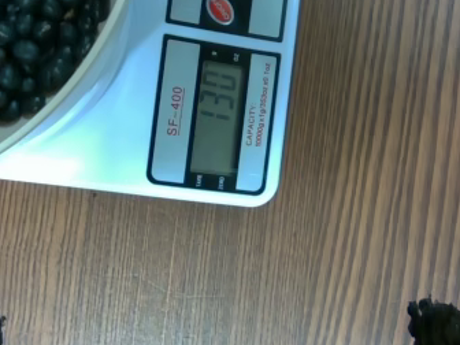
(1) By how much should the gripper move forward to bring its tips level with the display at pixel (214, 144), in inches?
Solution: 4.6in
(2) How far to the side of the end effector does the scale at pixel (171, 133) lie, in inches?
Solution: Left 0.8in
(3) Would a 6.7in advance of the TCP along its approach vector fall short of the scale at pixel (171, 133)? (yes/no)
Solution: No
